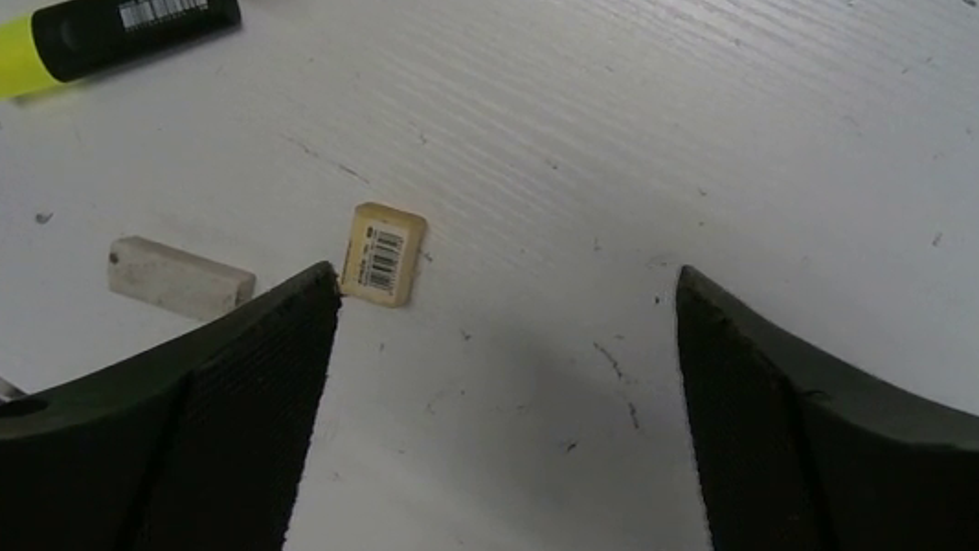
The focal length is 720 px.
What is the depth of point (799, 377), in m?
0.089
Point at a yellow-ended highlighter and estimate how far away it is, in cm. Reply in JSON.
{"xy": [90, 33], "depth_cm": 25.4}
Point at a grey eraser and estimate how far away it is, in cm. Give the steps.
Pixel: (173, 280)
Endpoints: (169, 308), (187, 254)
Size in the image = sqrt((187 - 169)^2 + (308 - 254)^2) = 57 px
True size: about 2.1 cm
Distance = focal length * true size / size in the image = 720 * 2.1 / 57 = 26.5 cm
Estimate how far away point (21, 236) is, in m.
0.289
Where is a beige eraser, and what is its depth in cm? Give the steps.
Pixel: (384, 234)
Endpoints: (370, 300), (393, 209)
Size in the image = sqrt((393 - 370)^2 + (300 - 209)^2) = 94 px
True size: about 3.3 cm
Distance = focal length * true size / size in the image = 720 * 3.3 / 94 = 25.3 cm
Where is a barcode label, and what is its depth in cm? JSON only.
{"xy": [153, 10], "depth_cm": 25.0}
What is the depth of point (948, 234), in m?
0.226
